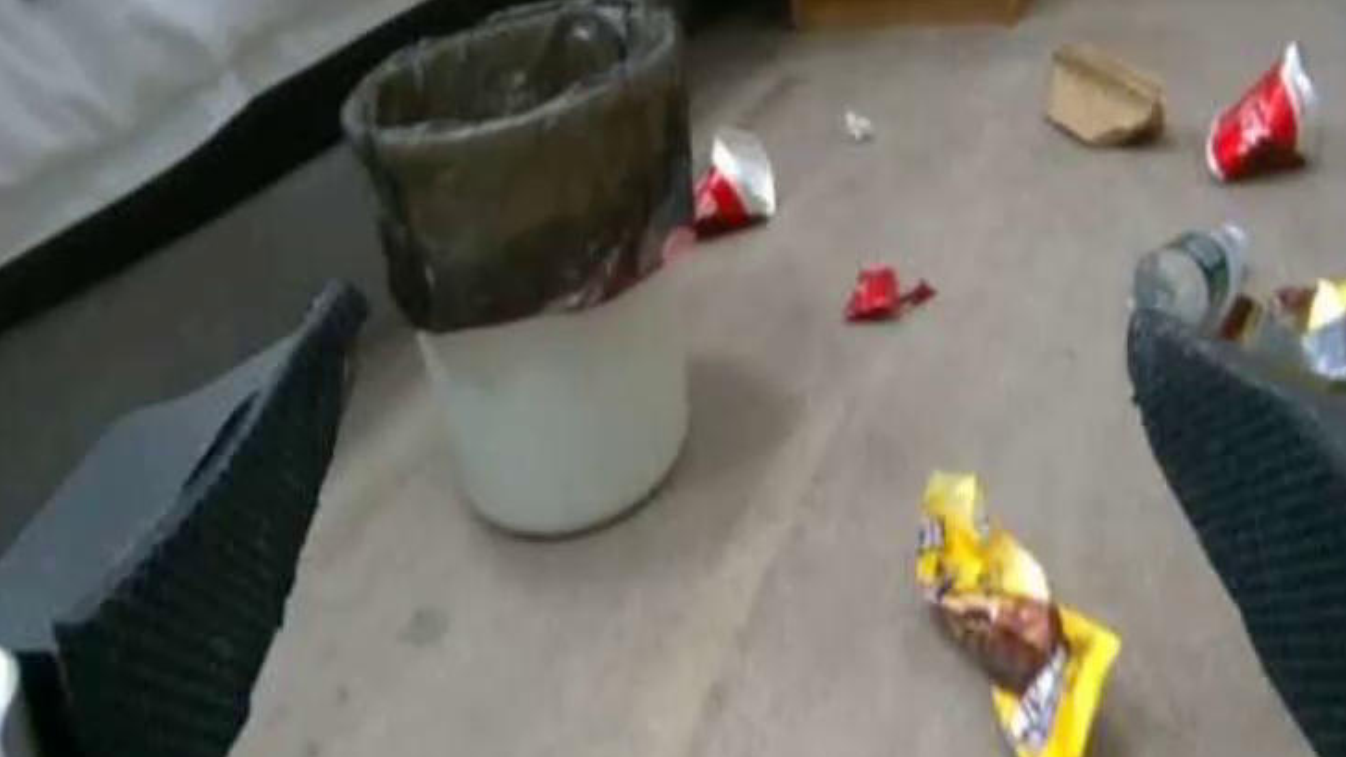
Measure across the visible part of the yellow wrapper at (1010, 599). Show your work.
Physical size ≈ 16.3 cm
Edges: (938, 472), (1089, 737)
Size in pixels = √((1089 − 938)² + (737 − 472)²) = 305 px
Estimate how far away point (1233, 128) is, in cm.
93.7
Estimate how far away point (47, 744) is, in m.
0.07
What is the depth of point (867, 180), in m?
1.10
